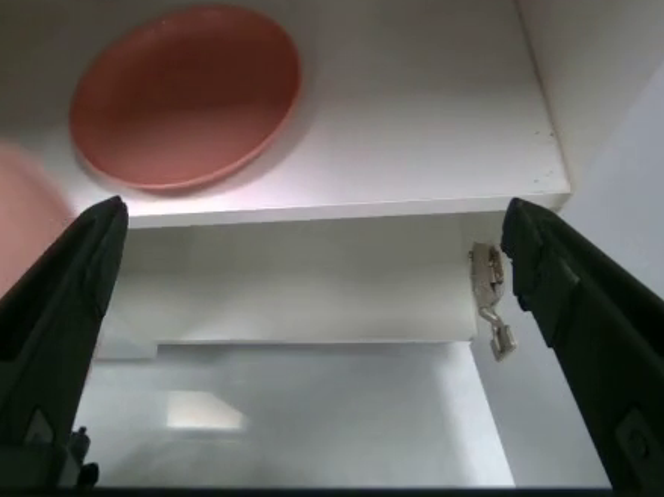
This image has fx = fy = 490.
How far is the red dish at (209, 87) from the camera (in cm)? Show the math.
Real span ≈ 15.3 cm
Opposite edges: (81, 152), (293, 46)
Apparent span = √((293 - 81)² + (152 - 46)²) = 237 px
Distance = focal length · real span / apparent span = 490 · 15.3 / 237 = 31.6 cm
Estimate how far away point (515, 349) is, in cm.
39.9
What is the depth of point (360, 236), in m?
0.563
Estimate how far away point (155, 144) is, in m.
0.312
